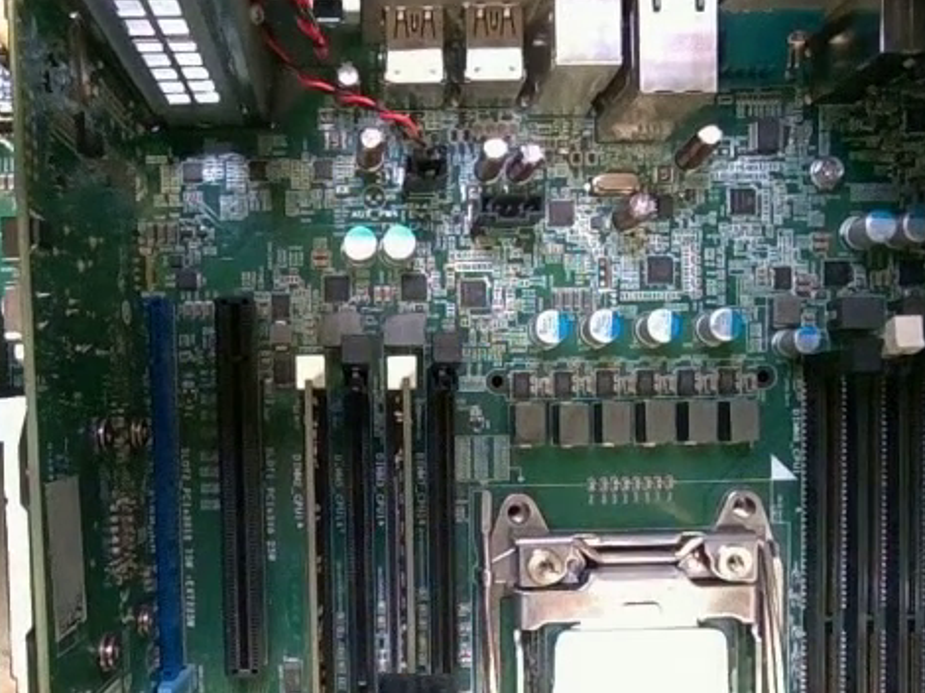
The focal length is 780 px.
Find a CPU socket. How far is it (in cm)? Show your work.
Position in the image: (634, 648)
Edges: (482, 656), (783, 651)
Span in pixels = √((783 - 482)² + (656 - 651)²) = 301 px
Physical span ≈ 7.4 cm
Depth = focal length × physical span / span in pixels = 780 × 7.4 / 301 = 19.2 cm
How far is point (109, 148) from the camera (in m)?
0.153
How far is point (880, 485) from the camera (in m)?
0.190
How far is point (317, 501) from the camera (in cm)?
18.0
